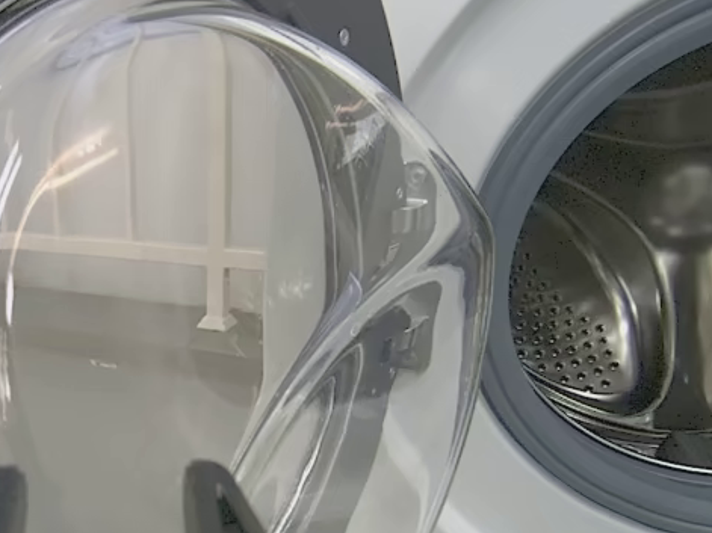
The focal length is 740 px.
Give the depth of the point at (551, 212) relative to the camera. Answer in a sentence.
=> As far as I can tell, the point at (551, 212) is 81.8 cm from the camera.
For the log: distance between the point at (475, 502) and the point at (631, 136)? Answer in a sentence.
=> The direct distance between the point at (475, 502) and the point at (631, 136) works out to 38.4 cm.
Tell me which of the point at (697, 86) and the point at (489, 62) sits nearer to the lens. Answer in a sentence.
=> Weighing the point at (697, 86) against the point at (489, 62) for camera distance, the nearer is the point at (489, 62).
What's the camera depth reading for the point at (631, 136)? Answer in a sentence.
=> From the viewpoint of this photo, the point at (631, 136) is 77.3 cm away.
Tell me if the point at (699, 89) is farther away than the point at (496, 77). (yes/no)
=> Yes.
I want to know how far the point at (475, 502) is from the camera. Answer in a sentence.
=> In this image, the depth of the point at (475, 502) is roughly 55.3 cm.
